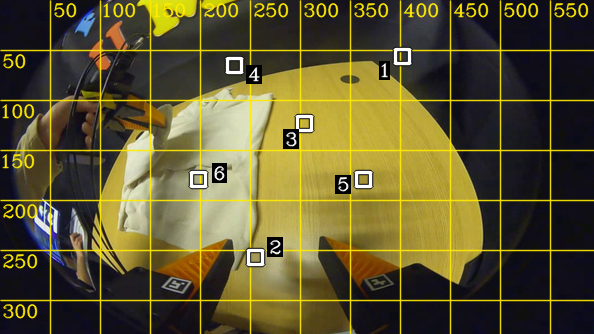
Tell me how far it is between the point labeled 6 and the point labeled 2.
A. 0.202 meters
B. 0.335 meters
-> A.
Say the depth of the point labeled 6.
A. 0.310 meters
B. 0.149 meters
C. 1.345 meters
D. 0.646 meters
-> A.
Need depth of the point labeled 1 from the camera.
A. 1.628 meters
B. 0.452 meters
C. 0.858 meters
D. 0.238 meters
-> B.
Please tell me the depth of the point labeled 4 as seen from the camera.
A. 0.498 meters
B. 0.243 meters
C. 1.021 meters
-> A.
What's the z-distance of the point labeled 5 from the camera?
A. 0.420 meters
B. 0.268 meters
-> B.
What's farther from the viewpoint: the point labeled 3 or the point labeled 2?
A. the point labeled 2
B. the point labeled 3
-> B.
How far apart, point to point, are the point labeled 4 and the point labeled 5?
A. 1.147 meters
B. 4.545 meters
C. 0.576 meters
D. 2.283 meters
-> C.
